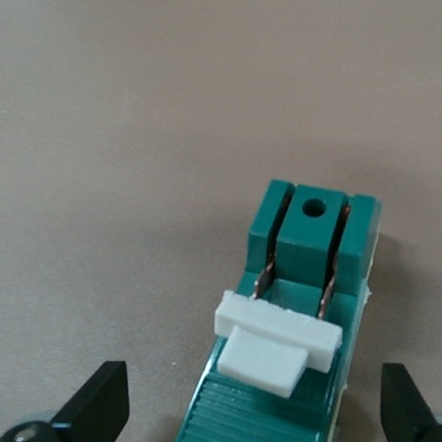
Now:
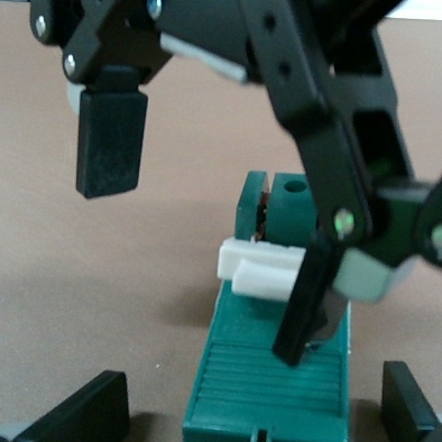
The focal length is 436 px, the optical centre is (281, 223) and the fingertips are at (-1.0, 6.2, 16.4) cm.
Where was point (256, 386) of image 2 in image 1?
[237, 433]
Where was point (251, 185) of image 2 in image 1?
[270, 200]
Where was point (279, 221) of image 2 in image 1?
[289, 257]
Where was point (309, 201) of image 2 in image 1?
[321, 233]
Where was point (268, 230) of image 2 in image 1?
[278, 264]
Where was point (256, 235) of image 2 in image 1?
[263, 271]
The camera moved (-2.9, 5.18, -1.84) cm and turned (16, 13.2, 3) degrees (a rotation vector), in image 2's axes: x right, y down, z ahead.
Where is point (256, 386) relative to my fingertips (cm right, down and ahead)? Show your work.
In image 1: (237, 433)
Lens distortion: small
Without the rotation = (237, 433) rotated by (-16, -13.2, -3) degrees = (127, 637)
Parallax in y = 637 − 386 = 251 px
Pixels from centre = 637 − 223 = 414 px
Depth = (focal length × move down − pixels from centre × move ahead) ÷ parallax = (436 × 5.18 − 414 × (-1.84)) ÷ 251 = (2258.48 − (-761.76)) ÷ 251 = 3020.24 ÷ 251 = 12.0 cm
Right of the camera = (x − centre x) × depth ÷ focal length = (256 − 281) × 12.0 ÷ 436 = -0.7 cm
Down from the camera = (y − centre y) × depth ÷ focal length = (386 − 223) × 12.0 ÷ 436 = 4.5 cm
Offset = (right, down, depth) − fingertips = (-0.7, 4.5, 12.0) − (-1.0, 6.2, 16.4) = (0.3, -1.7, -4.4) cm
Between the fingers? no
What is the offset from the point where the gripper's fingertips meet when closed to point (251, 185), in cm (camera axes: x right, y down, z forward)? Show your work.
In image 1: (270, 200)
Lens distortion: small
Without the rotation = (270, 200) rotated by (-16, -13.2, -3) degrees = (167, 329)
Parallax in y = 329 − 185 = 144 px
Pixels from centre = 329 − 223 = 106 px
Depth = (focal length × move down − pixels from centre × move ahead) ÷ parallax = (436 × 5.18 − 106 × (-1.84)) ÷ 144 = (2258.48 − (-195.04)) ÷ 144 = 2453.52 ÷ 144 = 17.0 cm
Right of the camera = (x − centre x) × depth ÷ focal length = (251 − 281) × 17.0 ÷ 436 = -1.2 cm
Down from the camera = (y − centre y) × depth ÷ focal length = (185 − 223) × 17.0 ÷ 436 = -1.5 cm
Offset = (right, down, depth) − fingertips = (-1.2, -1.5, 17.0) − (-1.0, 6.2, 16.4) = (-0.2, -7.7, 0.6) cm
Between the fingers? no
